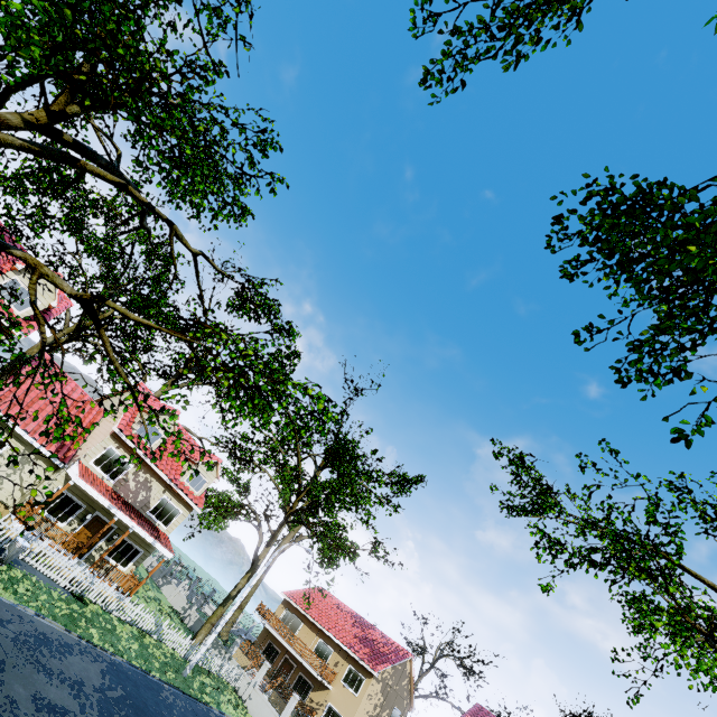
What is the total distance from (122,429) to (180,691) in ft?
45.7

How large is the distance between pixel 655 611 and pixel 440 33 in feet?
98.0

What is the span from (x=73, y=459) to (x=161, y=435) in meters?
4.62

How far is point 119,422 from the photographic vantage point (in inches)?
848

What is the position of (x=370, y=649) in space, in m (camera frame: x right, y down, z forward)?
(1.11, 27.55, 33.97)

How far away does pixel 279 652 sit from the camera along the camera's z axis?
35.6 meters

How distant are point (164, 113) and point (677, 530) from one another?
22.2 m

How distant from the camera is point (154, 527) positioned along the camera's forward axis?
23.1m

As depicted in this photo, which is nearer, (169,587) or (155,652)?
(155,652)

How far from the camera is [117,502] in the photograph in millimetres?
20703

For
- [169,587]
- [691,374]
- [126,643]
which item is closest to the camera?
[691,374]

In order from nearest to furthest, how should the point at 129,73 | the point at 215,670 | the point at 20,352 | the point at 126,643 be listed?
the point at 129,73
the point at 20,352
the point at 126,643
the point at 215,670

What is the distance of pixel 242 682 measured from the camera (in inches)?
995

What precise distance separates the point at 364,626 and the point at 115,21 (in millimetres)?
46936

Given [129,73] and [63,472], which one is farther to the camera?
[63,472]

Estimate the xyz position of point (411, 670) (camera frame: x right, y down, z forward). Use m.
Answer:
(5.29, 31.03, 35.66)

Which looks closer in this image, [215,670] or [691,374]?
[691,374]

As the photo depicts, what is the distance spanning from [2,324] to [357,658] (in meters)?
36.5

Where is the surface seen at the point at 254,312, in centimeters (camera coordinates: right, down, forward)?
(-365, -164, 1262)

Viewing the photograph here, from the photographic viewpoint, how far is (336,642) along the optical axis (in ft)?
111

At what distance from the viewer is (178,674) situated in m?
19.0

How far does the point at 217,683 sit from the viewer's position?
23.0 meters

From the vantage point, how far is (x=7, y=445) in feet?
61.6
